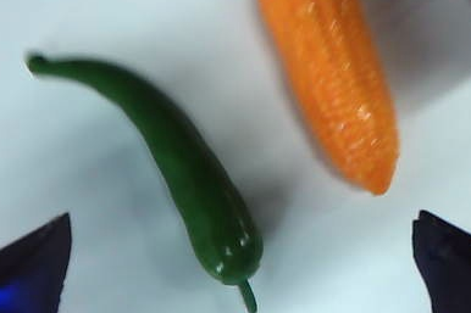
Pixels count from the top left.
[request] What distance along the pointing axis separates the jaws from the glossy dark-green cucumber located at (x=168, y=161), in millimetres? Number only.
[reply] 126
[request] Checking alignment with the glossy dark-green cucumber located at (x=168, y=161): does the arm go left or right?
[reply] left
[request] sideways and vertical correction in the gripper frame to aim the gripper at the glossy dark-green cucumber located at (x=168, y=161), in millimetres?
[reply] left by 36, down by 39
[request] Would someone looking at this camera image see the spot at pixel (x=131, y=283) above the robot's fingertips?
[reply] no
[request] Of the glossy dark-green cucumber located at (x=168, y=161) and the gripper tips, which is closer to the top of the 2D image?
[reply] the glossy dark-green cucumber located at (x=168, y=161)
